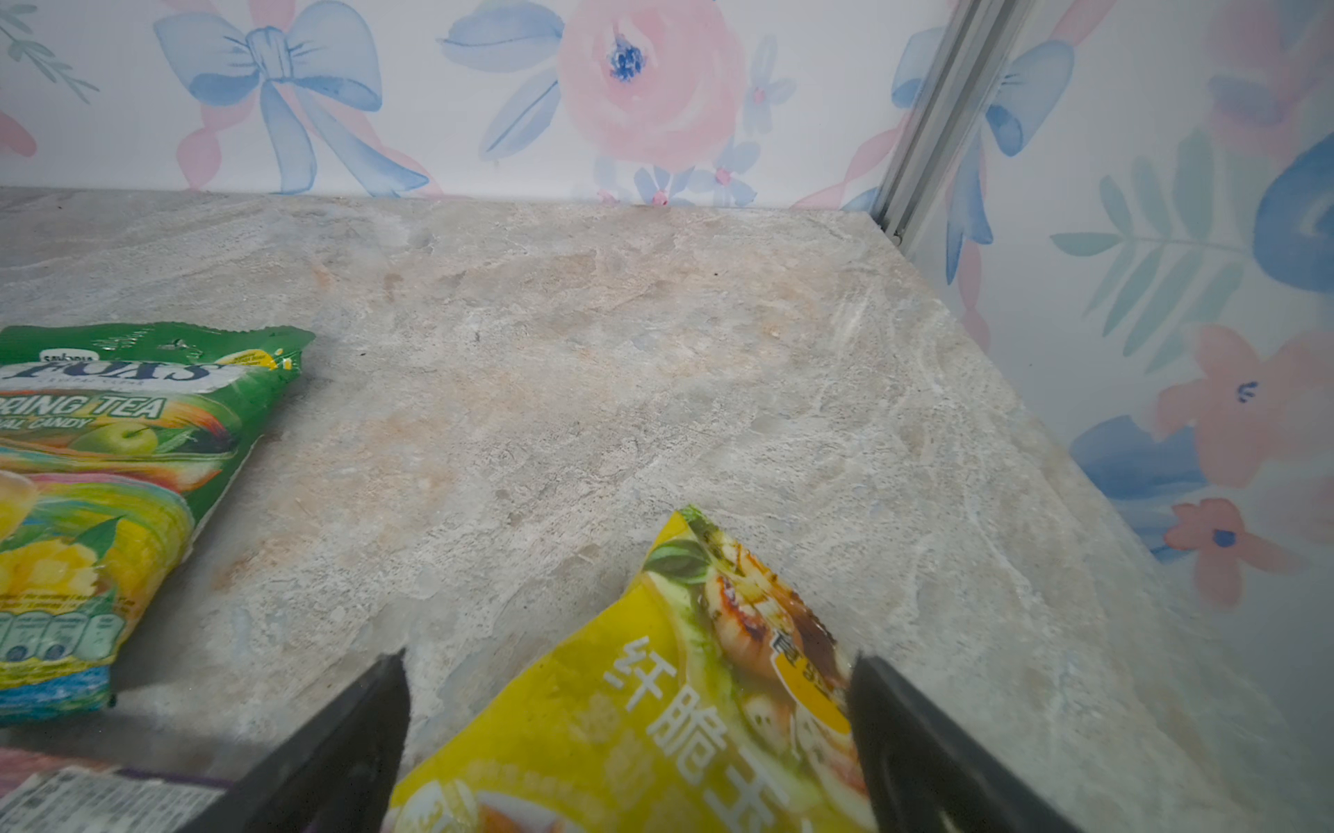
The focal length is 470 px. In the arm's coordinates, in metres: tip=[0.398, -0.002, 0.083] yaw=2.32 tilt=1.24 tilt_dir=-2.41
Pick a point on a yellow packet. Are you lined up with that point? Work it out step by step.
Yellow packet: at (650, 727)
Going straight down, the gripper lands at: (617, 733)
Error right in the image ~ 0.008 m
Error up in the image ~ 0.000 m
Image right, in the arm's axes = (cos(yaw), sin(yaw)) = (cos(2.32), sin(2.32)) = (-0.681, 0.732)
Image up, in the arm's axes = (-sin(yaw), cos(yaw)) = (-0.732, -0.681)
Move = error right * image right + error up * image up = 0.008 * (-0.681, 0.732) + 0.000 * (-0.732, -0.681) = (-0.005, 0.006) m
Target = tip + move = (0.398, -0.002) + (-0.005, 0.006) = (0.393, 0.004) m
Distance to move = sqrt((-0.005)**2 + 0.006**2) = 0.008 m
Lined up (within 0.02 m)? 0.008 < 0.02, so yes
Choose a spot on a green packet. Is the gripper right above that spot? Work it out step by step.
Green packet: at (108, 446)
Going straight down, the gripper lands at: (617, 733)
Error right in the image ~ -0.188 m
Error up in the image ~ 0.084 m
Image right, in the arm's axes = (cos(yaw), sin(yaw)) = (cos(2.32), sin(2.32)) = (-0.681, 0.732)
Image up, in the arm's axes = (-sin(yaw), cos(yaw)) = (-0.732, -0.681)
Move = error right * image right + error up * image up = -0.188 * (-0.681, 0.732) + 0.084 * (-0.732, -0.681) = (0.067, -0.195) m
Target = tip + move = (0.398, -0.002) + (0.067, -0.195) = (0.465, -0.197) m
Distance to move = sqrt(0.067**2 + (-0.195)**2) = 0.206 m
Lined up (within 0.02 m)? 0.206 >= 0.02, so no
